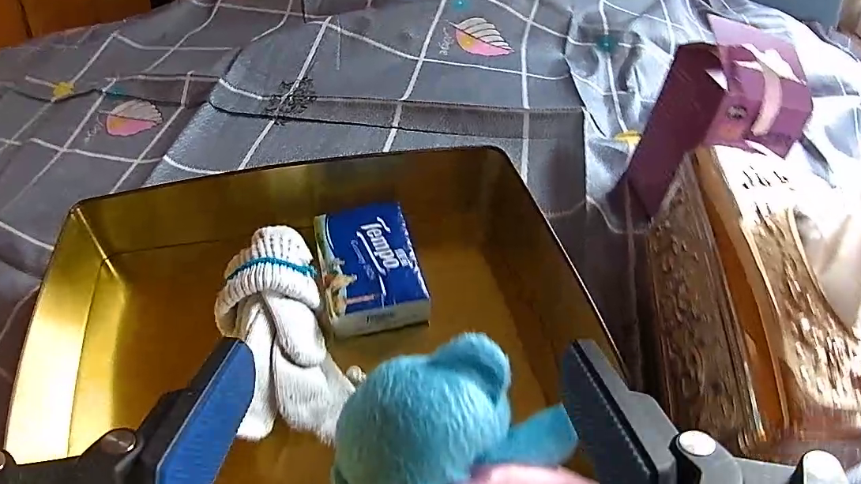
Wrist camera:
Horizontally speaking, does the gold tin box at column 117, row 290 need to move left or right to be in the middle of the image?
right
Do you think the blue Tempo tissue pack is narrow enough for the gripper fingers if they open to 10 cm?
yep
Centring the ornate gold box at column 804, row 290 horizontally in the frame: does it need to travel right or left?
left
